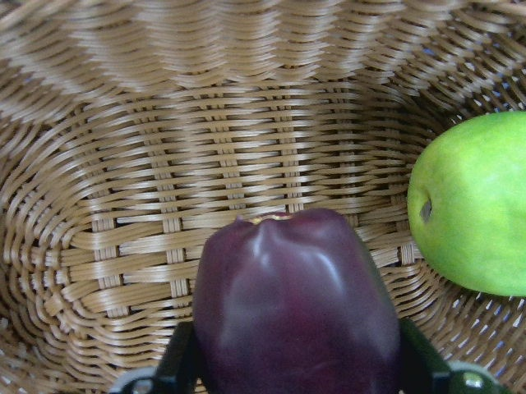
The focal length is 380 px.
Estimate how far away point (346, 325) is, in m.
0.133
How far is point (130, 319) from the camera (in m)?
0.198
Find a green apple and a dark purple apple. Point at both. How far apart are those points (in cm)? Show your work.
Green apple: pixel (472, 205), depth ≈ 15.5 cm
Dark purple apple: pixel (295, 304), depth ≈ 13.6 cm
Offset across the image ≈ 8.1 cm
Depth offset = 15.5 - 13.6 = 1.9 cm
Total distance = sqrt(offset across the image^2 + depth offset^2) = sqrt(8.1^2 + 1.9^2) = 8.3 cm
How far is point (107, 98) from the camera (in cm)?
18.2
